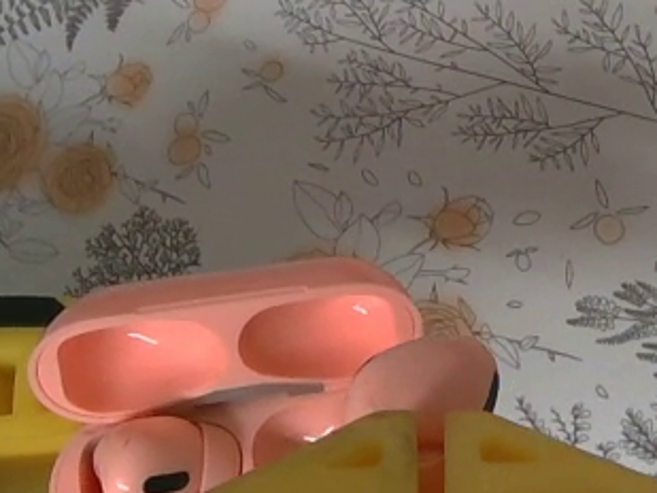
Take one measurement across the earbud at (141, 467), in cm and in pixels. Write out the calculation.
True span ≈ 1.5 cm
Endpoints: (100, 482), (203, 447)
Span in pixels = √((203 − 100)² + (482 − 447)²) = 109 px
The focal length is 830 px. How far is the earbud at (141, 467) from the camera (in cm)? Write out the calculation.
Depth = focal length × true span ÷ span in pixels = 830 × 1.5 ÷ 109 = 11.4 cm
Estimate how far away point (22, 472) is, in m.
0.141
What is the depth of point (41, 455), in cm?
13.6
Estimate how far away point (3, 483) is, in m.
0.144
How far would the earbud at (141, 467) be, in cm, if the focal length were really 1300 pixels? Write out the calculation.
Depth = focal length × true span ÷ span in pixels = 1300 × 1.5 ÷ 109 = 17.9 cm
